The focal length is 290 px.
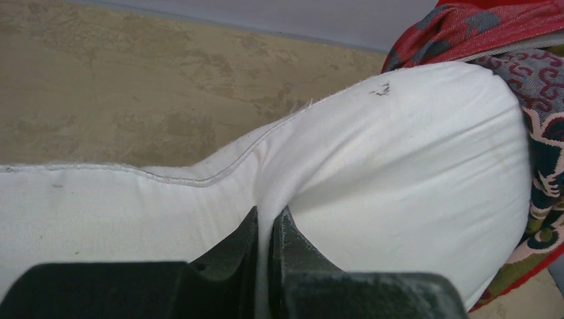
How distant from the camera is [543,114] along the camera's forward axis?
211 millimetres

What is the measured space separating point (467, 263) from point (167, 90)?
1.498ft

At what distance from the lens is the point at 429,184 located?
0.624 ft

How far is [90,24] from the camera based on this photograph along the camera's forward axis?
46.2 cm

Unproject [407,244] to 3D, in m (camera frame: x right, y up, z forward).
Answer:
(0.077, -0.052, 0.181)

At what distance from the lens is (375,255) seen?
0.172 metres

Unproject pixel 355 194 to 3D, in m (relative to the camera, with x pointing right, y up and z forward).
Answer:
(0.041, -0.019, 0.170)

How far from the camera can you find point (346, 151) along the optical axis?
0.537 ft

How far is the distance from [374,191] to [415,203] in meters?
0.033

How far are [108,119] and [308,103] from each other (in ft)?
1.140

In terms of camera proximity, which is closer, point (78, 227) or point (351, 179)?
point (351, 179)

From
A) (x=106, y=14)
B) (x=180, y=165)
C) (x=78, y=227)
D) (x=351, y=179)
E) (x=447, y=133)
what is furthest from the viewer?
(x=106, y=14)

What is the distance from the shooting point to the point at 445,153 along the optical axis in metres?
0.193

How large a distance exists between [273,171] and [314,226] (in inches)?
1.54

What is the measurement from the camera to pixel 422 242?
0.185 metres

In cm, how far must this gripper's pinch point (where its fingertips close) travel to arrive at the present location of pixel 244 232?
4.6

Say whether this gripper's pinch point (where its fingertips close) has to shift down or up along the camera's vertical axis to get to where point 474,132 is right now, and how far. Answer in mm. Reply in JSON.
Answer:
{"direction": "up", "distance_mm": 45}

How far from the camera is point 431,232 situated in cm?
18.8

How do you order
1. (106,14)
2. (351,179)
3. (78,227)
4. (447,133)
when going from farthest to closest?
(106,14), (78,227), (447,133), (351,179)

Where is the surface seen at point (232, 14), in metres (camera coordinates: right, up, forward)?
(-0.114, 0.309, 0.596)

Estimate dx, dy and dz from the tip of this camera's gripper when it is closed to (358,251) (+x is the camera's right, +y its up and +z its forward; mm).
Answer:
(51, -28, 19)

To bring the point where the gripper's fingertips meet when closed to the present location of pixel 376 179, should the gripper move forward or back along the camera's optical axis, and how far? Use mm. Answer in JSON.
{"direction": "forward", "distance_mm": 26}

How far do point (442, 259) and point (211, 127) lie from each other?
377mm

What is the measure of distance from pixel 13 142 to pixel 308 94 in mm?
467

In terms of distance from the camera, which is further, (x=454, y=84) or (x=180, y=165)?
(x=180, y=165)

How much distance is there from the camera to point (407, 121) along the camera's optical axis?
7.22 inches

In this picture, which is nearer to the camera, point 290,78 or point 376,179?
point 376,179
